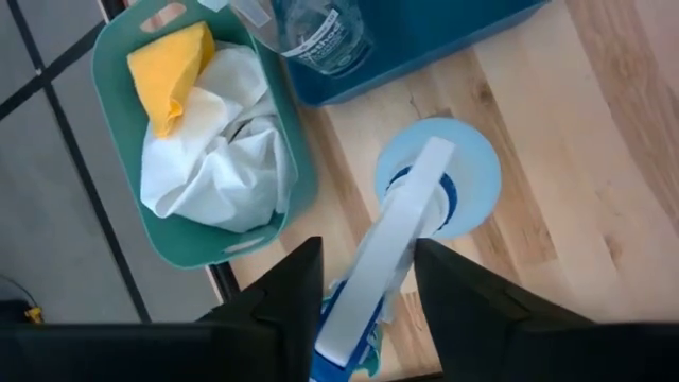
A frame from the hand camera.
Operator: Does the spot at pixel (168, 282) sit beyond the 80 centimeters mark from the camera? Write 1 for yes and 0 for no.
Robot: 1
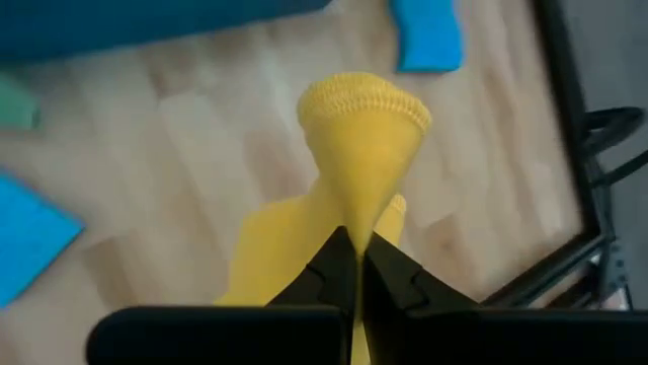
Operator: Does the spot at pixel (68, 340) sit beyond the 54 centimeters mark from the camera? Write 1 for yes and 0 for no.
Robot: 0
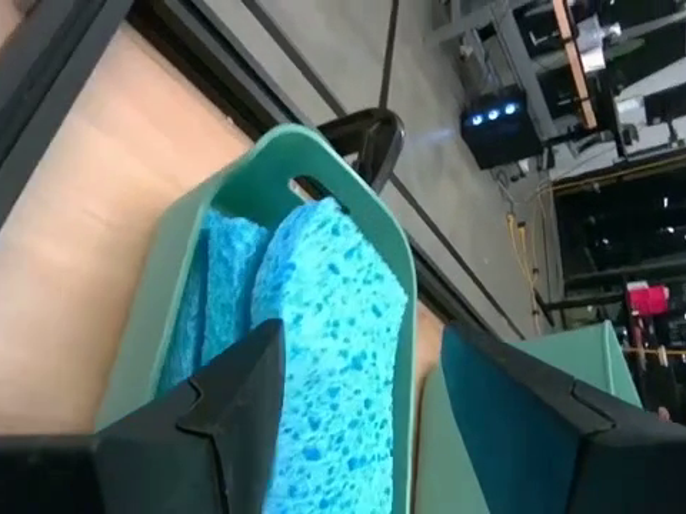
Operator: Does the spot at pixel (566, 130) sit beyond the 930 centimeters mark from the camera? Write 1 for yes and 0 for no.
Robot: 0
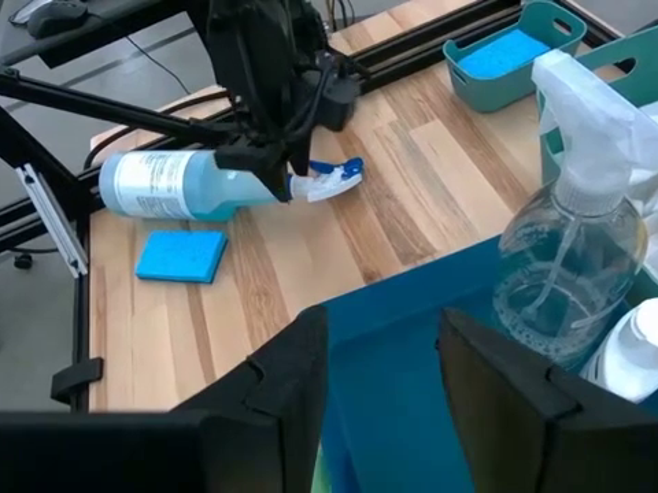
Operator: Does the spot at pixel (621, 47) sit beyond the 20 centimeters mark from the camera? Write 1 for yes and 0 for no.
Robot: 1
